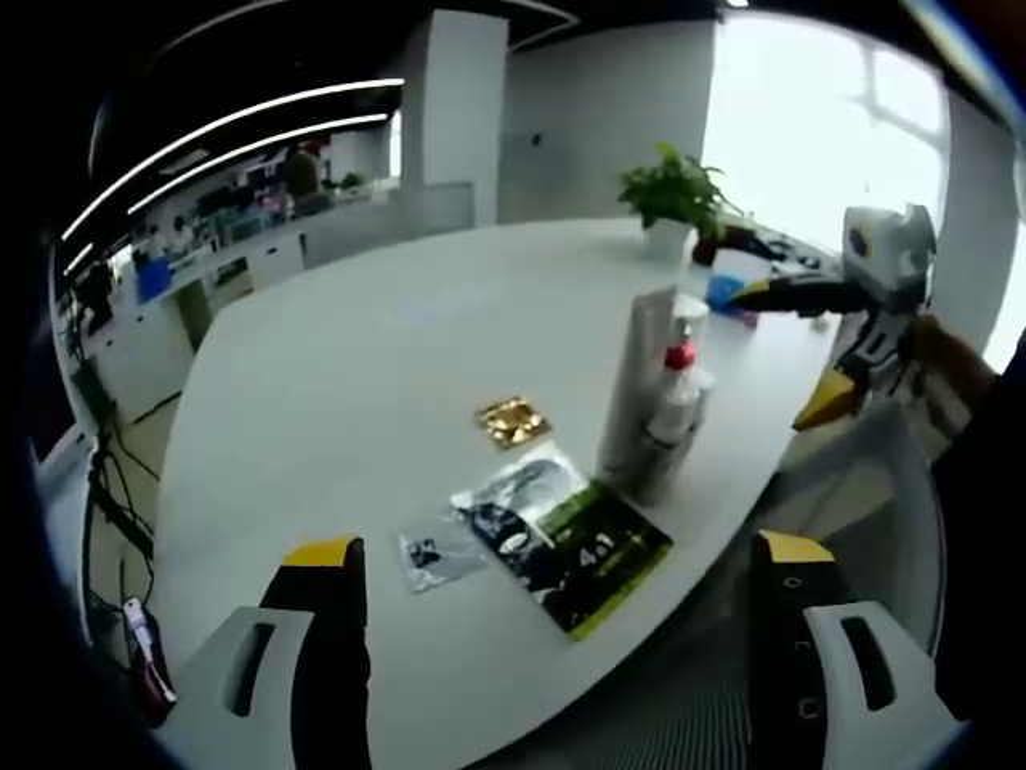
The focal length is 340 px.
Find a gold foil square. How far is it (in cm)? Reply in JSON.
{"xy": [513, 422], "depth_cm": 36.3}
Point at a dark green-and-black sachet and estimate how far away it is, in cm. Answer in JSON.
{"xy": [585, 554], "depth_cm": 24.6}
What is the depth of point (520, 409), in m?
0.38
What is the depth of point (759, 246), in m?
1.06
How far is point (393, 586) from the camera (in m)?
0.21
